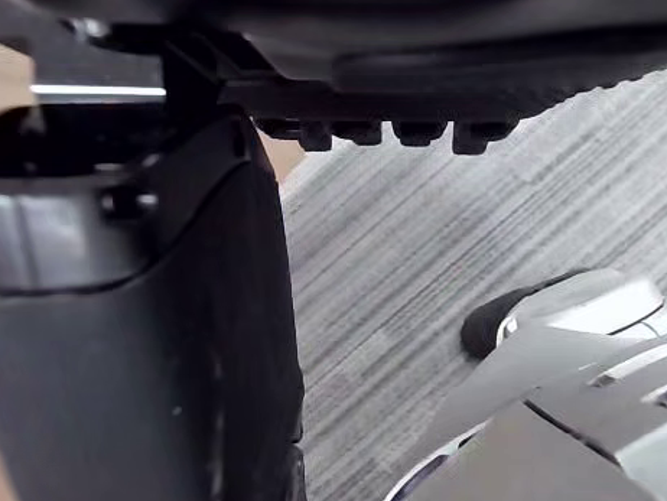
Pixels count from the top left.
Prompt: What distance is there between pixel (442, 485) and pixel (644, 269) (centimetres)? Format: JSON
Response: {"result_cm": 53}

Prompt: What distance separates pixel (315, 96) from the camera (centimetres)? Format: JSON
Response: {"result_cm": 8}

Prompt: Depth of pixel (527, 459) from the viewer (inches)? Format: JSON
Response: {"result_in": 4}

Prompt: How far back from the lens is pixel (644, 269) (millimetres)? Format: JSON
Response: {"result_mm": 520}

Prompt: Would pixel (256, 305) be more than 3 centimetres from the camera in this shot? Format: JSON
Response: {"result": true}

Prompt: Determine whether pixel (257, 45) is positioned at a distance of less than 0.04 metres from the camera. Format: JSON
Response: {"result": false}

